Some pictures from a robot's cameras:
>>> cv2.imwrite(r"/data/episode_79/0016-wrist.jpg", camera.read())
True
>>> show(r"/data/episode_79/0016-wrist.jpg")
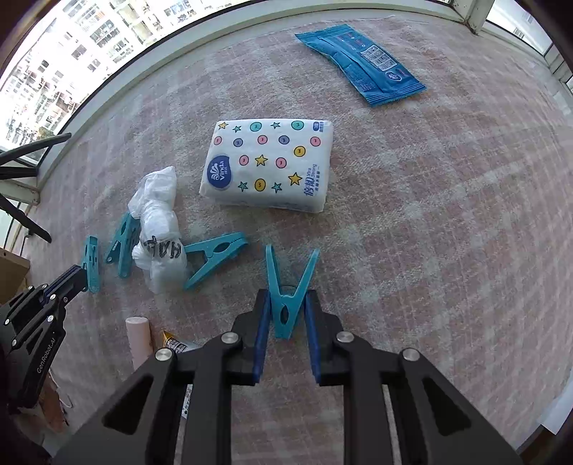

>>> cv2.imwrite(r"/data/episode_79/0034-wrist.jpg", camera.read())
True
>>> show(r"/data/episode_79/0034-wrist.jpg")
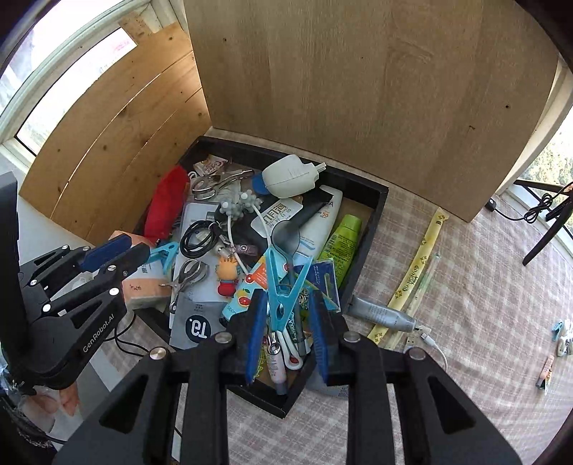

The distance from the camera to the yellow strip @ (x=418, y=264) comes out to 26.7 cm.
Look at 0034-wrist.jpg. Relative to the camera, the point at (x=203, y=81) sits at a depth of 33.0 cm.
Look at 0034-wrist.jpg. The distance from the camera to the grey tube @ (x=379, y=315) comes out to 24.8 cm.
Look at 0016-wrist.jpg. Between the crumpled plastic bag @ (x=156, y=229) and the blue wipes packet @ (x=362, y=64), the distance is 20.7 cm.
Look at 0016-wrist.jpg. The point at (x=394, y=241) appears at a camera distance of 12.5 cm.
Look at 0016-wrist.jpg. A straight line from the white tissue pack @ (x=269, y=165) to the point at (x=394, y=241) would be 8.7 cm long.
